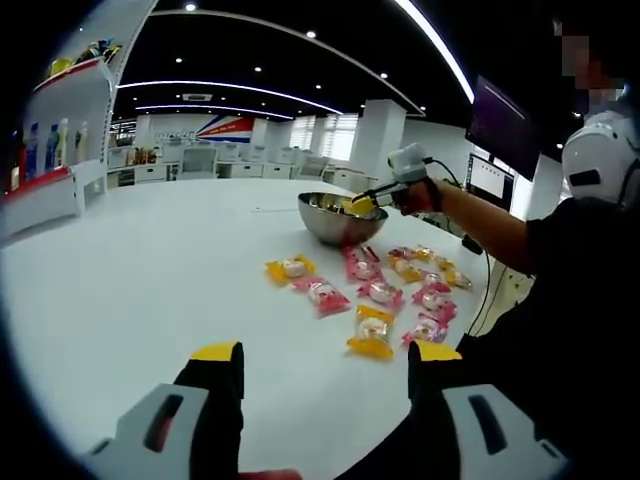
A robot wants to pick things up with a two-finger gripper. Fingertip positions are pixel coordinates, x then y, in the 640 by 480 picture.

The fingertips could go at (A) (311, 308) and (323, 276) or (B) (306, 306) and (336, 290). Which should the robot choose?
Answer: B

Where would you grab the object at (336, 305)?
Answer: [[293, 298], [347, 292]]

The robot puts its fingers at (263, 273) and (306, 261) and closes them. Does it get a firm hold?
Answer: Yes

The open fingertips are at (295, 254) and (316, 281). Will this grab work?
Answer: No

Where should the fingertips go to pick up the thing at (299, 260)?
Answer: [[261, 269], [317, 271]]

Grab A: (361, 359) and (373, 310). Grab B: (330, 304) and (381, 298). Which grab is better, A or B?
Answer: A

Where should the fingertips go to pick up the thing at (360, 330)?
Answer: [[345, 322], [401, 323]]

